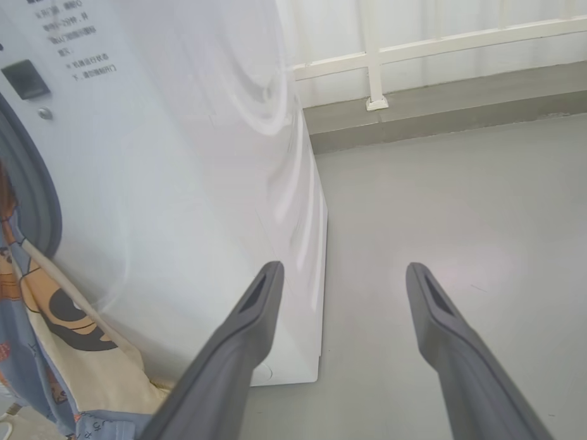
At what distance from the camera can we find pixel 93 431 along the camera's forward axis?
0.34m

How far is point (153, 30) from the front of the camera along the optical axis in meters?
0.20

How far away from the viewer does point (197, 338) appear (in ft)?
1.28

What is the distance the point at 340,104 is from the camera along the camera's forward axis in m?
1.24

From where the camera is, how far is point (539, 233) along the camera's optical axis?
0.58 m

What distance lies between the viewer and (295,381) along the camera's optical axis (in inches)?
18.08

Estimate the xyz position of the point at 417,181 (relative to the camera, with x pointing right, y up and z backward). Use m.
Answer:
(0.343, 0.110, -0.837)

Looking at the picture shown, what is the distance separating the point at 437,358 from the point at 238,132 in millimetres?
276

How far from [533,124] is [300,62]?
31.21 inches

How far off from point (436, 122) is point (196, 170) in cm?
96.2

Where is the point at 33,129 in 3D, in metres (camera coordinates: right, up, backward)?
(-0.192, 0.067, -0.256)

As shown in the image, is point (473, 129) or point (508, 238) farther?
point (473, 129)

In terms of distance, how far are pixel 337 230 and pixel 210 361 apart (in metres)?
0.71

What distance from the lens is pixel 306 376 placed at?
1.464 ft

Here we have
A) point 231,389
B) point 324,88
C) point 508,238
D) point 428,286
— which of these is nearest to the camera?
point 231,389

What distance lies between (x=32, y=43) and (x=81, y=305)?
0.26 metres

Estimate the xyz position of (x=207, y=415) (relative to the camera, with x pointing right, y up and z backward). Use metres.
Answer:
(-0.017, -0.037, -0.059)

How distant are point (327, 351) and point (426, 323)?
486 mm

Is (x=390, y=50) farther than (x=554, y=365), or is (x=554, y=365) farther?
(x=390, y=50)

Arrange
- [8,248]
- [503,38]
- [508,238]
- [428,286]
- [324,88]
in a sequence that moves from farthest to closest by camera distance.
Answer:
[324,88] → [503,38] → [508,238] → [8,248] → [428,286]

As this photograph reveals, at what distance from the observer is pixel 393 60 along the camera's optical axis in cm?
104.4

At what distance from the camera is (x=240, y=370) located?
0.238ft

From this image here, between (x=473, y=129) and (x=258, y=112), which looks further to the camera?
(x=473, y=129)
